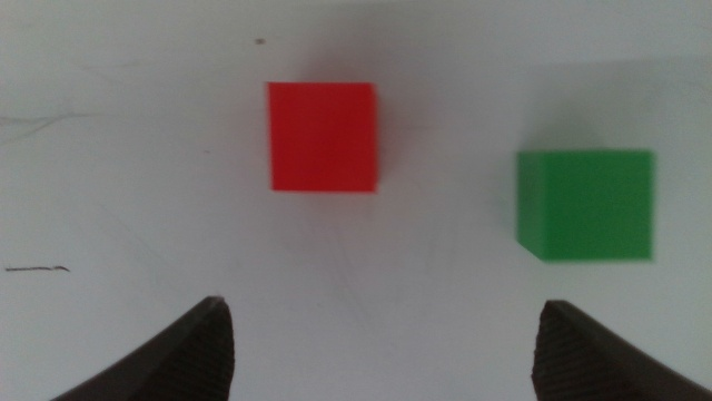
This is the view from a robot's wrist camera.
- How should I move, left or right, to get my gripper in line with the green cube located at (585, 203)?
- Right.
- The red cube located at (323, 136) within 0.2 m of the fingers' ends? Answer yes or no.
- Yes.
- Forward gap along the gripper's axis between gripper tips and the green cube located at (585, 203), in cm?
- 11 cm.
